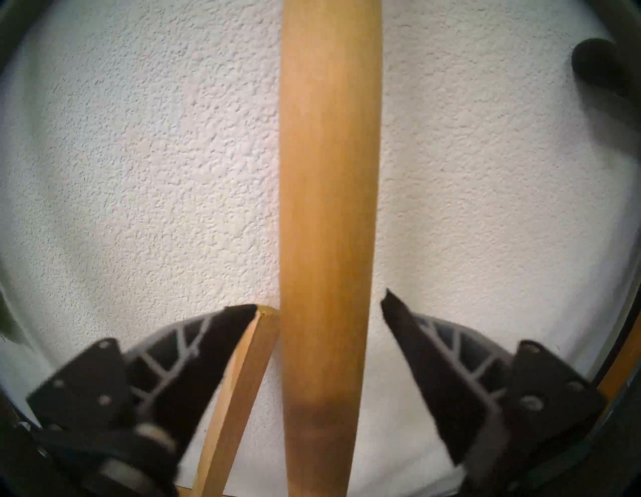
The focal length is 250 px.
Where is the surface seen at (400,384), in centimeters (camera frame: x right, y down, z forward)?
(7.5, 12.7, 20.7)

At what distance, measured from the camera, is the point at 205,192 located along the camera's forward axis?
0.138 meters

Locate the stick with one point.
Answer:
(326, 208)

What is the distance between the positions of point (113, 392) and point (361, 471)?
372mm

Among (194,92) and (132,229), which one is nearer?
(194,92)

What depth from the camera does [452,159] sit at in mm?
132

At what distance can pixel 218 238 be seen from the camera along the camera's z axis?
15.0 centimetres

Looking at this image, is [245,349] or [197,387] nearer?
[197,387]

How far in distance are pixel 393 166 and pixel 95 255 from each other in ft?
0.694

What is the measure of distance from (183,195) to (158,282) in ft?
0.229

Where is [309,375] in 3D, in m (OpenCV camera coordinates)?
(-0.003, 0.052, 0.092)

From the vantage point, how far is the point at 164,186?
13.6 centimetres

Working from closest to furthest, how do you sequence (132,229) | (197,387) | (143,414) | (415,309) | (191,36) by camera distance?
(143,414) → (197,387) → (191,36) → (132,229) → (415,309)

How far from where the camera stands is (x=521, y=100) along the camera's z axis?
0.384ft

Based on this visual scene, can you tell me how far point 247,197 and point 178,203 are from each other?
4.3 cm

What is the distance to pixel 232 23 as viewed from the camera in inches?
4.07

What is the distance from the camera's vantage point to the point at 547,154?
0.129m

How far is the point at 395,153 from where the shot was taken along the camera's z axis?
0.430ft
